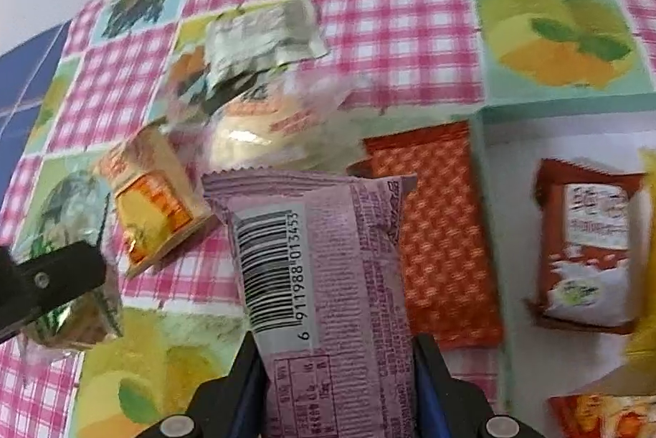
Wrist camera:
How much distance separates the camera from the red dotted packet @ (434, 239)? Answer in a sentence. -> I'd estimate 204 millimeters.
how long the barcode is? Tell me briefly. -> Somewhere around 28 millimeters.
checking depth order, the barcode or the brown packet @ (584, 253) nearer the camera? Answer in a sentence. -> The closer one is the barcode.
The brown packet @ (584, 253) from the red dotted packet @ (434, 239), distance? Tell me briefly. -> Roughly 71 millimeters.
